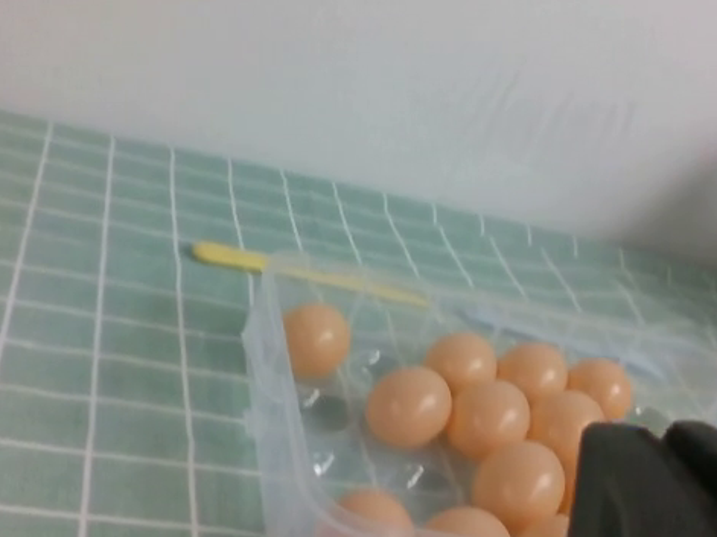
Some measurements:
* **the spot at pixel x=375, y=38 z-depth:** 74.8 centimeters.
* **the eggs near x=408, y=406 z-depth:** 48.8 centimeters.
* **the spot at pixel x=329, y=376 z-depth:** 54.8 centimeters.
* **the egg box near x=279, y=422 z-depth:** 40.6 centimeters.
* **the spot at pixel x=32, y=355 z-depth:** 48.3 centimeters.
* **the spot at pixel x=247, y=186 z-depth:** 77.7 centimeters.
